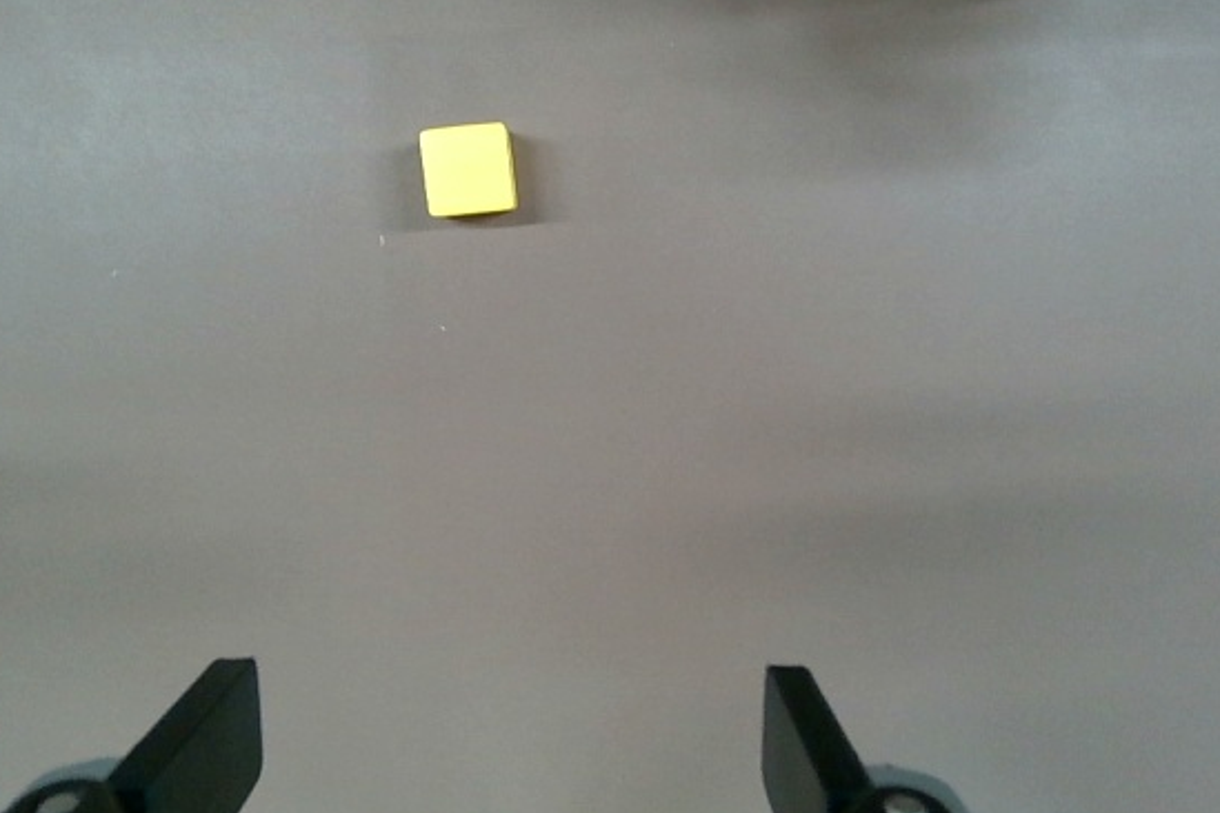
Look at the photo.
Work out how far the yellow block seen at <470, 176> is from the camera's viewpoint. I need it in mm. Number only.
490

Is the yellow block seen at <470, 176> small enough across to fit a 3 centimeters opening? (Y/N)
N

